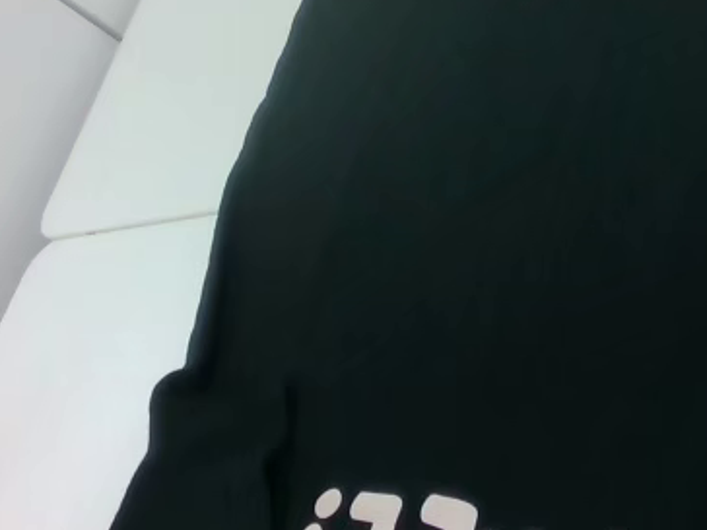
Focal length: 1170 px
(1) Tell me the depth offset from the spot at (257, 198) to the spot at (45, 356).
(a) 28.5 cm (b) 17.6 cm (c) 10.9 cm (d) 6.7 cm
Solution: c
(2) Let me know the depth of the spot at (680, 527).
(a) 37.3 cm (b) 4.3 cm (c) 8.9 cm (d) 18.2 cm
Solution: a
(3) hey which is further back, the spot at (103, 352) or the spot at (420, 53)
(a) the spot at (103, 352) (b) the spot at (420, 53)
Solution: a
(4) How far from the camera would you say the spot at (144, 187) is?
(a) 42.5 cm (b) 77.9 cm (c) 23.1 cm (d) 142.9 cm
Solution: b
(5) What distance is the spot at (224, 230) from the camera at?
(a) 104.6 cm (b) 42.5 cm (c) 66.7 cm
Solution: c
(6) What distance is there between the spot at (45, 356) and the spot at (680, 527)?
(a) 49.3 cm (b) 80.2 cm (c) 30.4 cm
Solution: a
